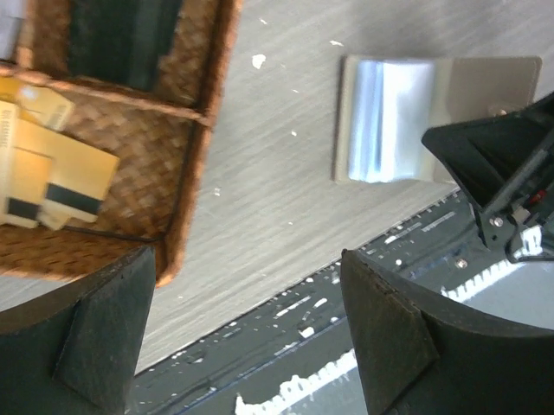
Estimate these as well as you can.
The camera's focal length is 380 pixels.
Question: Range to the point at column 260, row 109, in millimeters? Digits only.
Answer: 293

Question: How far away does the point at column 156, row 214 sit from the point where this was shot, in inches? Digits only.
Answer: 11.4

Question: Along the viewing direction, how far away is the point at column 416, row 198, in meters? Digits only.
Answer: 0.365

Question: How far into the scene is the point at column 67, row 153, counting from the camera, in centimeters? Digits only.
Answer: 25.3

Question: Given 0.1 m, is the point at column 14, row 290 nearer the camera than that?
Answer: no

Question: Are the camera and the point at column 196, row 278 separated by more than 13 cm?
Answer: yes

